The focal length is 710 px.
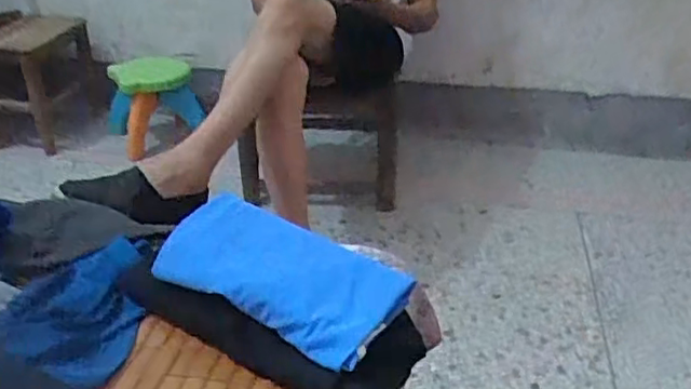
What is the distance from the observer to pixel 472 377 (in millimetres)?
1304

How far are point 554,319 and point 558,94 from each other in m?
0.975

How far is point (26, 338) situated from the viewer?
65.6cm

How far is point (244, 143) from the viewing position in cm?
160.6

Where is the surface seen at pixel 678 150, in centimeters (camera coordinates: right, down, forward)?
(101.2, -13.3, 214.7)

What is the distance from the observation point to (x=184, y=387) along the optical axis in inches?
25.62

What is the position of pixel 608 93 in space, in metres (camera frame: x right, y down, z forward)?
(0.843, -0.324, 2.264)

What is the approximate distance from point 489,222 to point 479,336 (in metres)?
0.490

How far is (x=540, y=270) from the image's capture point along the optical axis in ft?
5.397

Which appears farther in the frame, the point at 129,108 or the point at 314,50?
the point at 129,108

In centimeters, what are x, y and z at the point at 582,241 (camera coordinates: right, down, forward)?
(59.5, 11.8, 177.8)

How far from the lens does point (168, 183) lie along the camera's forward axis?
1228 mm

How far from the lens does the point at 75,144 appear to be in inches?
84.83

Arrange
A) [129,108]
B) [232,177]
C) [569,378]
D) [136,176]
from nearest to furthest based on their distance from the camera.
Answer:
[136,176] < [569,378] < [232,177] < [129,108]

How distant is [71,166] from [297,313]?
5.586ft

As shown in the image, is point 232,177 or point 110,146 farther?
point 110,146

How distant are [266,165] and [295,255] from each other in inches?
41.36

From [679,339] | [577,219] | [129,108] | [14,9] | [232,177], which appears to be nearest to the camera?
[679,339]

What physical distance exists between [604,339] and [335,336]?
945 millimetres

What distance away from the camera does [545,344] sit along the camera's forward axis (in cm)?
140.9

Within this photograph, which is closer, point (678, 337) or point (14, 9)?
point (678, 337)

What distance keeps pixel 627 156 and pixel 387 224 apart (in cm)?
82.4

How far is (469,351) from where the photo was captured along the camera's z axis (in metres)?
1.360
